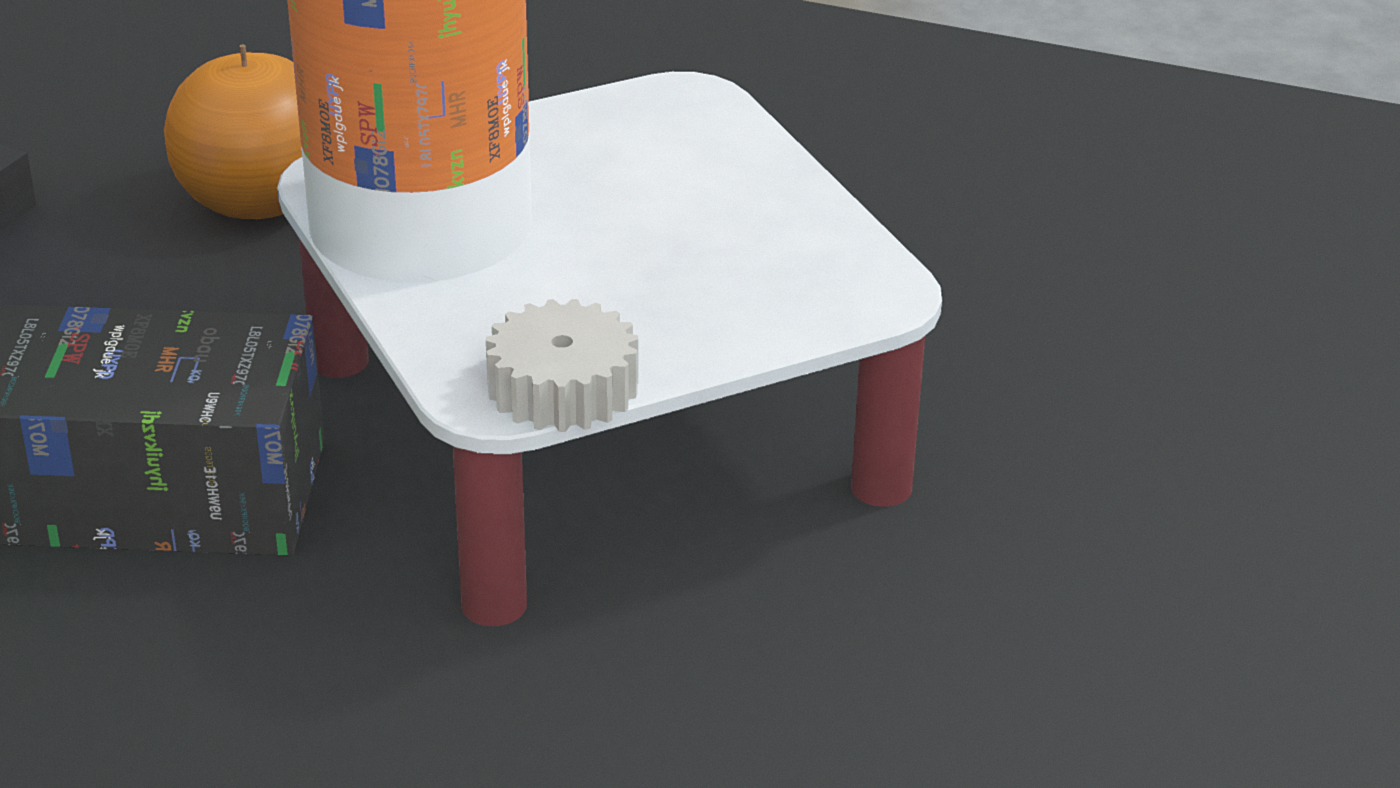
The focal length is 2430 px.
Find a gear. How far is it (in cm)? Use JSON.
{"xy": [562, 364], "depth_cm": 85.3}
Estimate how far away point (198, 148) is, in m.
1.093
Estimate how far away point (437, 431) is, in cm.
86.0
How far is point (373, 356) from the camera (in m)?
1.050
